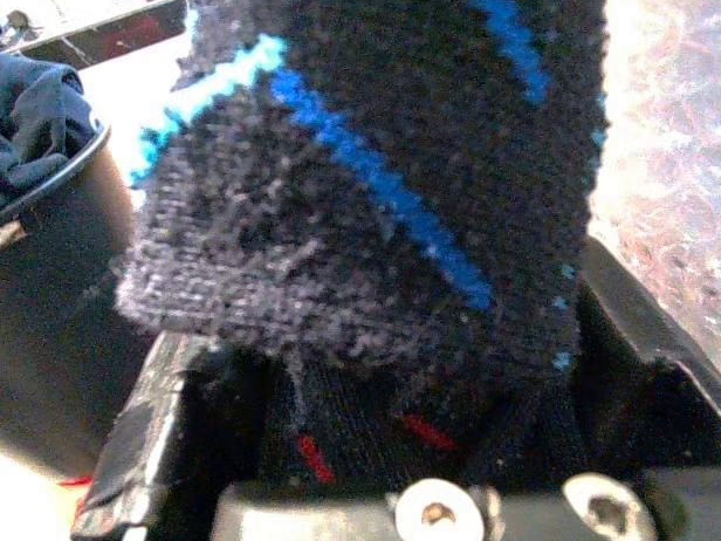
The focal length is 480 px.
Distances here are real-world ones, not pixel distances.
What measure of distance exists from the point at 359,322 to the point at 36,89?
0.365 metres

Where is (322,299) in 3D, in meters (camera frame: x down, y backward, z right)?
(0.003, -0.054, -0.004)

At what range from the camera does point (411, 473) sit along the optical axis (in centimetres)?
6.6

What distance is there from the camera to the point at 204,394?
6.0 cm

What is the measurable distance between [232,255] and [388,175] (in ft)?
0.065

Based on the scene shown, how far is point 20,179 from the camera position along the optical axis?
0.300m

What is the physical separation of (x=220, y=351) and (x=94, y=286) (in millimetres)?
370

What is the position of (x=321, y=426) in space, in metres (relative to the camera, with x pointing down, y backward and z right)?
(0.022, -0.066, -0.006)

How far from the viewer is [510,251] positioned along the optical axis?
5.5 cm

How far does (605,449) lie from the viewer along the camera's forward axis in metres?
0.065

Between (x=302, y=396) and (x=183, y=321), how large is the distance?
0.071 feet

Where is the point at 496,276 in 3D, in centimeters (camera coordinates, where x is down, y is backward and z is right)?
(0.1, -5.5, 1.6)

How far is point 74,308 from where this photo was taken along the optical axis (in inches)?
14.46

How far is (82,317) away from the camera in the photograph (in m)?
0.376

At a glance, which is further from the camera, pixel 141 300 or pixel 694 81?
pixel 694 81

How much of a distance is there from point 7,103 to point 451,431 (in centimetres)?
37.5

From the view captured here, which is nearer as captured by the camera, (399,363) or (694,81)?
(399,363)

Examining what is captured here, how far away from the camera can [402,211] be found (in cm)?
5.2

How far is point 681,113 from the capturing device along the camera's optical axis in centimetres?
8.0

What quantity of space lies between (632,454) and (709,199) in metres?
0.046
